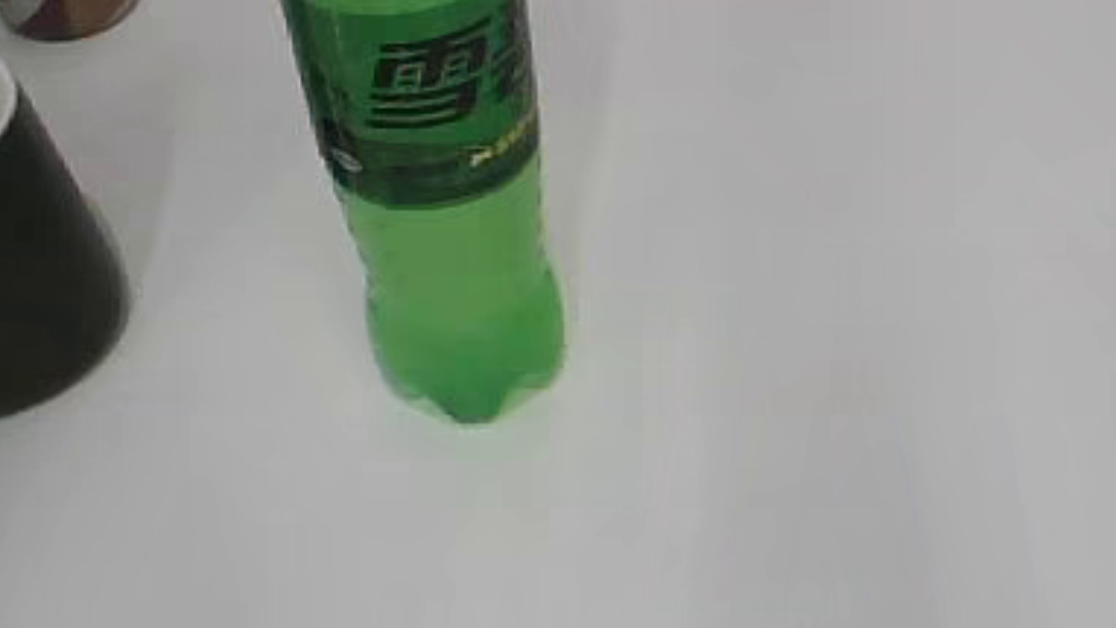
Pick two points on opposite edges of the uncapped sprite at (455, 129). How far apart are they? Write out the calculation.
Real size ≈ 5.5 cm
Edge pixels: (321, 145), (538, 120)
Size in the image = √((538 - 321)² + (145 - 120)²) = 218 px
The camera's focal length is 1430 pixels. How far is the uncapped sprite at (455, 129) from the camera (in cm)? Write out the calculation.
Depth = focal length × real size / size in the image = 1430 × 5.5 / 218 = 36.1 cm
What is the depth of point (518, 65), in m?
0.356
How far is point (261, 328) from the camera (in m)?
0.464
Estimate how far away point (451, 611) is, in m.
0.396
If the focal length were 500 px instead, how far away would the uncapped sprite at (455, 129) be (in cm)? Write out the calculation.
Depth = focal length × real size / size in the image = 500 × 5.5 / 218 = 12.6 cm
